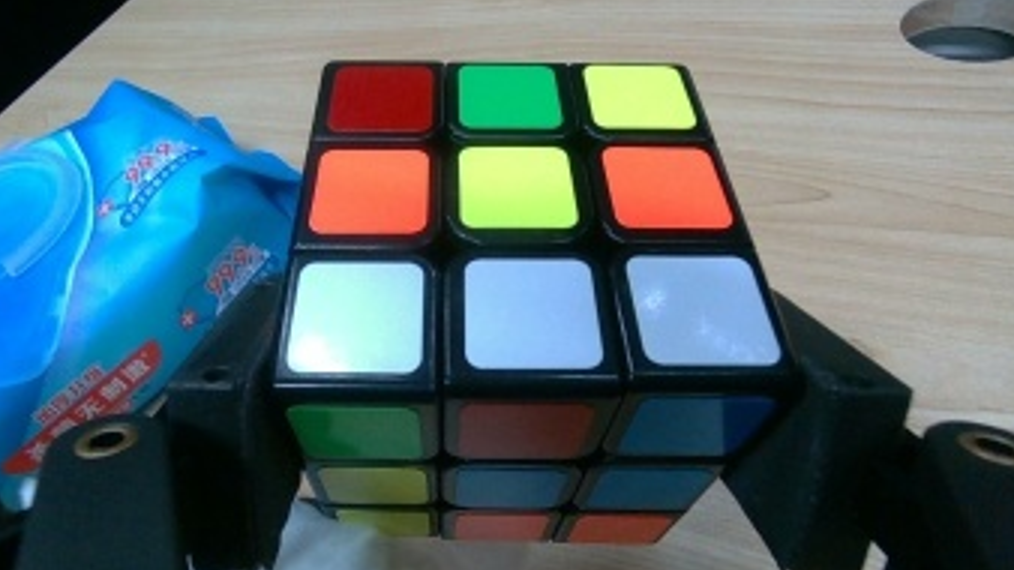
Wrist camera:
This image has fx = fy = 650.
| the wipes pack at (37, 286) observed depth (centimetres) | 21 |
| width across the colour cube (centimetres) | 6 |
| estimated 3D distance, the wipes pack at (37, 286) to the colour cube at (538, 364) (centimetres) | 20 |
